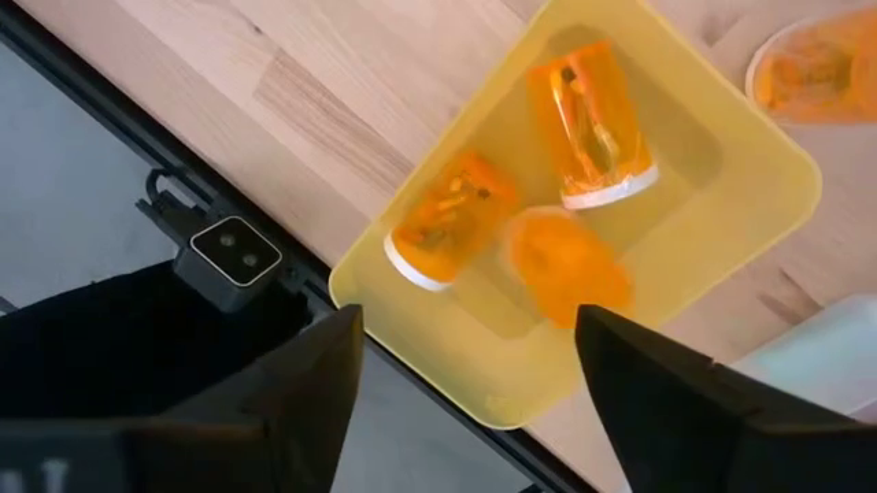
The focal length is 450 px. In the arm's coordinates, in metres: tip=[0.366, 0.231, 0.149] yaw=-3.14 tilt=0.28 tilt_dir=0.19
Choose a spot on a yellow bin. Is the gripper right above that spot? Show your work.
Yellow bin: pixel (713, 206)
Where the gripper would land: (534, 174)
Error right in the image: about 0.093 m
Error up in the image: about -0.011 m
Image right, in the arm's axes = (cos(yaw), sin(yaw)) = (cos(-3.14), sin(-3.14)) = (-1.000, -0.002)
Image up, in the arm's axes = (-sin(yaw), cos(yaw)) = (0.002, -1.000)
Move = error right * image right + error up * image up = 0.093 * (-1.000, -0.002) + (-0.011) * (0.002, -1.000) = (-0.093, 0.011) m
Goal = tip + move = (0.366, 0.231) + (-0.093, 0.011) = (0.273, 0.242) m
Distance to move = sqrt((-0.093)^2 + 0.011^2) = 0.094 m
Lined up (within 0.02 m)? 0.094 >= 0.02, so no
